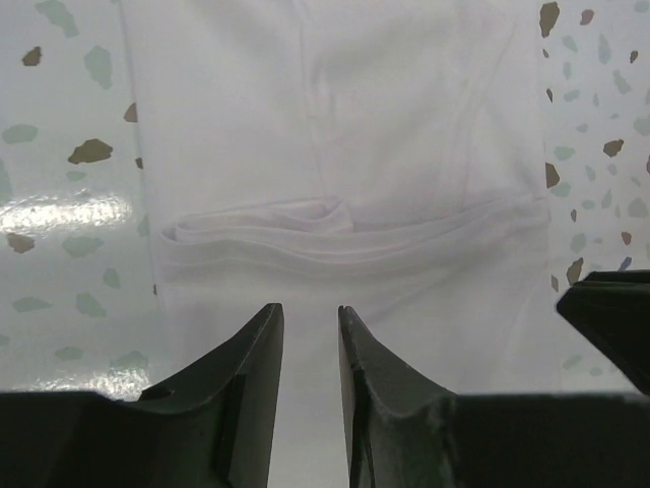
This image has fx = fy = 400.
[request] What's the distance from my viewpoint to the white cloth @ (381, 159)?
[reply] Around 228mm
